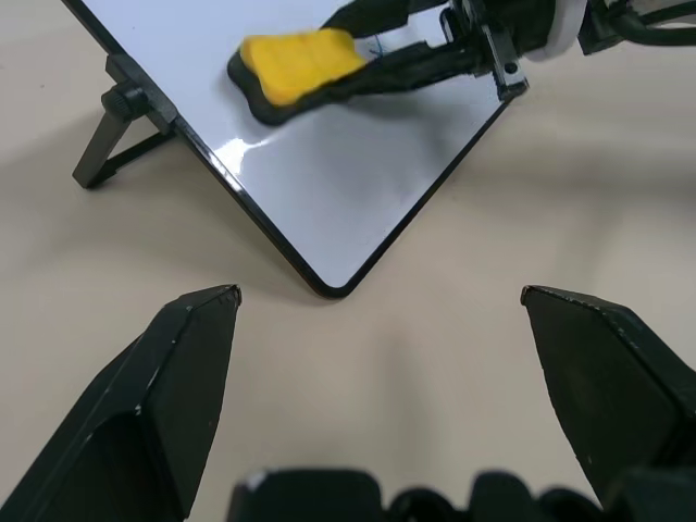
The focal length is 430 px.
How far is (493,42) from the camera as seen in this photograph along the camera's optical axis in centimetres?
19.8

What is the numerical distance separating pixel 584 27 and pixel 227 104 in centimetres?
17.2

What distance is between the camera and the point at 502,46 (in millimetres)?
198

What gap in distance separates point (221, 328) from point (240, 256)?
11.8 cm

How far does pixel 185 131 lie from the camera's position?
0.17 metres

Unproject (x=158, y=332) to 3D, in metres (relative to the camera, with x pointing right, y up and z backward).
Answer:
(-0.031, -0.011, -0.069)

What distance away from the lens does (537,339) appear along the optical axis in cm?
9.7

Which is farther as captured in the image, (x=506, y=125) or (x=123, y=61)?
(x=506, y=125)

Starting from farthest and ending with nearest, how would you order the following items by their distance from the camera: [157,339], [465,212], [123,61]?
[465,212] > [123,61] > [157,339]

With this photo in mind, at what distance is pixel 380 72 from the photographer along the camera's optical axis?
20.3 centimetres

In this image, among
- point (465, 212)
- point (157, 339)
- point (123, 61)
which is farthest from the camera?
point (465, 212)

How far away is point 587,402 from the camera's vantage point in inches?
2.99

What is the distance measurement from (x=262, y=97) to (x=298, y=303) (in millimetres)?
93

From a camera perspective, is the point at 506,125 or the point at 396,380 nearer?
the point at 396,380

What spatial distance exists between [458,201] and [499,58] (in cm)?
7.7

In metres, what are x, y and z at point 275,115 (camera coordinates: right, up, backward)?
(-0.033, 0.067, -0.193)

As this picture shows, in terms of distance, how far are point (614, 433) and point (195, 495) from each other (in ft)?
0.23

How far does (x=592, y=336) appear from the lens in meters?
0.08

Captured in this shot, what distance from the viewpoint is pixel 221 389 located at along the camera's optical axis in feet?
0.28

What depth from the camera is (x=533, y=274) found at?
0.21 metres

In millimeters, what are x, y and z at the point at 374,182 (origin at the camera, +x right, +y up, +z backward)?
(13, 41, -215)

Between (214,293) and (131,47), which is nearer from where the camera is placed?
(214,293)

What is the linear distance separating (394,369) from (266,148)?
11.1 centimetres
